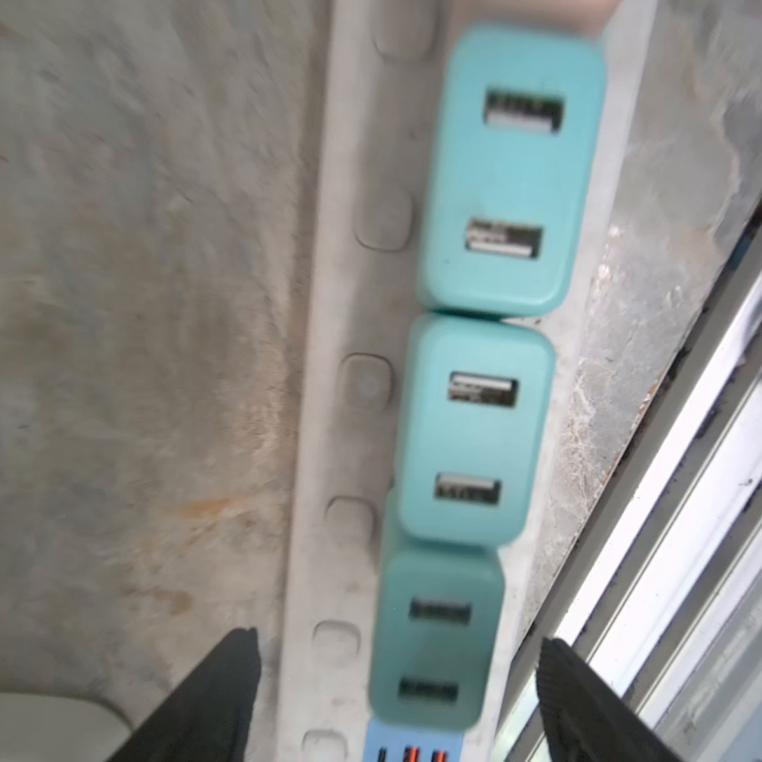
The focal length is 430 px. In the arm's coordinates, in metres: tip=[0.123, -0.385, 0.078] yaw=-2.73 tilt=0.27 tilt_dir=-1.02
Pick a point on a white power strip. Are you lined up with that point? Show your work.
White power strip: pixel (331, 462)
Where the gripper would land: (394, 651)
Offset right in the image ≈ -0.021 m
Offset up in the image ≈ 0.028 m
Image right, in the arm's axes = (cos(yaw), sin(yaw)) = (cos(-2.73), sin(-2.73)) = (-0.916, -0.400)
Image up, in the arm's axes = (-sin(yaw), cos(yaw)) = (0.400, -0.916)
Move = offset right × image right + offset up × image up = -0.021 × (-0.916, -0.400) + 0.028 × (0.400, -0.916) = (0.030, -0.017) m
Target = tip + move = (0.123, -0.385) + (0.030, -0.017) = (0.153, -0.402) m
Length of the move = √(0.030² + (-0.017)²) = 0.034 m
Lined up (within 0.02 m)? 0.034 ≥ 0.02, so no
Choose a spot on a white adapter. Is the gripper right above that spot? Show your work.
White adapter: pixel (7, 726)
Where the gripper would land: (394, 651)
Offset right in the image ≈ -0.157 m
Offset up in the image ≈ -0.083 m
Image right, in the arm's axes = (cos(yaw), sin(yaw)) = (cos(-2.73), sin(-2.73)) = (-0.916, -0.400)
Image up, in the arm's axes = (-sin(yaw), cos(yaw)) = (0.400, -0.916)
Move = offset right × image right + offset up × image up = -0.157 × (-0.916, -0.400) + (-0.083) × (0.400, -0.916) = (0.111, 0.139) m
Target = tip + move = (0.123, -0.385) + (0.111, 0.139) = (0.234, -0.246) m
Length of the move = √(0.111² + 0.139²) = 0.178 m
Lined up (within 0.02 m)? 0.178 ≥ 0.02, so no
